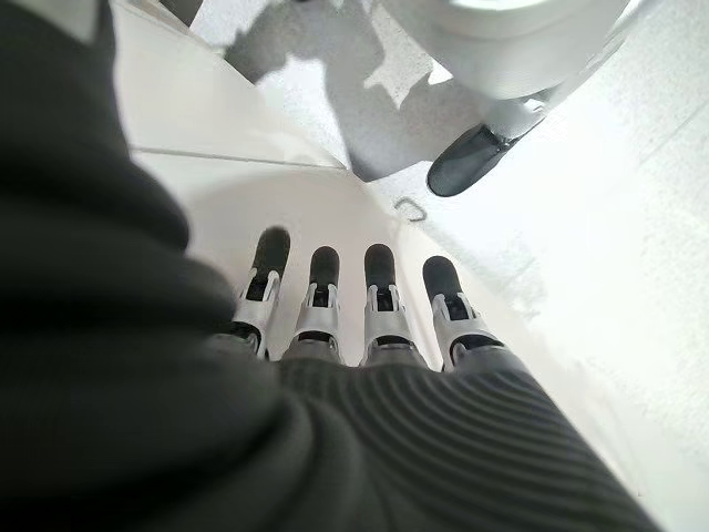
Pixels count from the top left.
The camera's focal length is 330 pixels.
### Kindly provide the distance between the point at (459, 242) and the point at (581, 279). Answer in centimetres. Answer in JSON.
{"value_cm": 17.4}

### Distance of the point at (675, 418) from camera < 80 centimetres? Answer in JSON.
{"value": true}

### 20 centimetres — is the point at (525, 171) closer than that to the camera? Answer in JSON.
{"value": false}

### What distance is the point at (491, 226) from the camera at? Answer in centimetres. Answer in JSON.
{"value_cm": 49.7}

